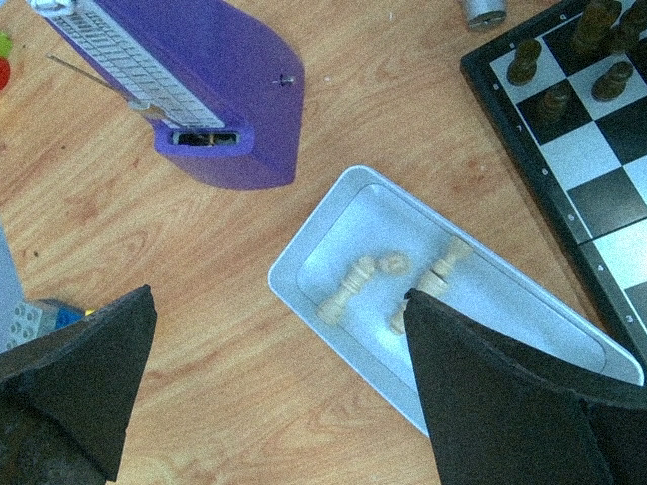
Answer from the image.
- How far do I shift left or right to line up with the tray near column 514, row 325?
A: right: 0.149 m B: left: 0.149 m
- A
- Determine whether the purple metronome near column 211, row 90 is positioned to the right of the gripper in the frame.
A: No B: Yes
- A
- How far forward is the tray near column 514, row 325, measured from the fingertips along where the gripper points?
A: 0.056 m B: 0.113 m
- A
